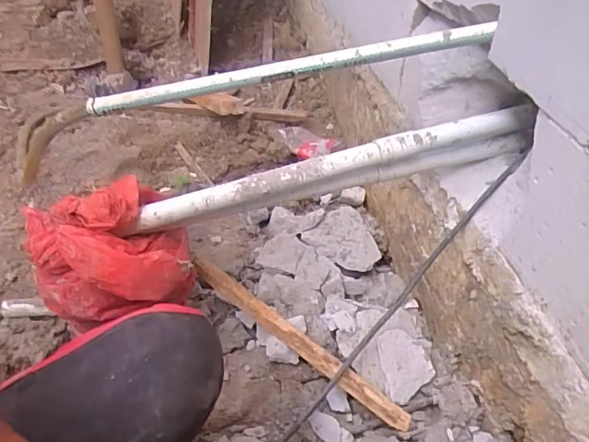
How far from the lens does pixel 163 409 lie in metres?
0.39

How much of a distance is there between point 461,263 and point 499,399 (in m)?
0.19

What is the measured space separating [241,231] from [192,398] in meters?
0.53

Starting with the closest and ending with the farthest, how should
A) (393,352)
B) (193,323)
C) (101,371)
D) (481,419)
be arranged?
(101,371) → (193,323) → (481,419) → (393,352)

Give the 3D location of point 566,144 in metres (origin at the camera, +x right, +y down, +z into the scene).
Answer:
(0.281, -0.079, 0.488)

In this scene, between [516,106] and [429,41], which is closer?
[429,41]

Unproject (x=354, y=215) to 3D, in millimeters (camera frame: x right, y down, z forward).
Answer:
(115, -10, 911)

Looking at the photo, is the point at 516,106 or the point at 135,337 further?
the point at 516,106

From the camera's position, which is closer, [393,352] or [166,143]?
[393,352]

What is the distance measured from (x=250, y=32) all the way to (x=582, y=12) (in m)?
1.40

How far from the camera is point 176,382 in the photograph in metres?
0.40

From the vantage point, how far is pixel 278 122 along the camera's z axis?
1239 mm

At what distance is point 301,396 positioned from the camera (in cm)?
70.1

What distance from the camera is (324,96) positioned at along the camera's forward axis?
1.37 meters

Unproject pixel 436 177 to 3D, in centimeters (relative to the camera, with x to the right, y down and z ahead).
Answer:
(22.8, -6.9, 75.9)

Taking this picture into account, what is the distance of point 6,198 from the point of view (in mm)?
1052

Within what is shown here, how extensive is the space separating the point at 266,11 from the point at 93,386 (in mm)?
1677

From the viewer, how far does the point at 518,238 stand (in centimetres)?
58.4

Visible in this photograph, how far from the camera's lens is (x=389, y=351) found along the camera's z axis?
0.73 metres

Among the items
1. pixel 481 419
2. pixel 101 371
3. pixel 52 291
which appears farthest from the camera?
pixel 481 419

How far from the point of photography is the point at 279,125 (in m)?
1.24

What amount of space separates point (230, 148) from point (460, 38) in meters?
0.68

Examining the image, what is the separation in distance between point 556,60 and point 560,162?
10.6 centimetres
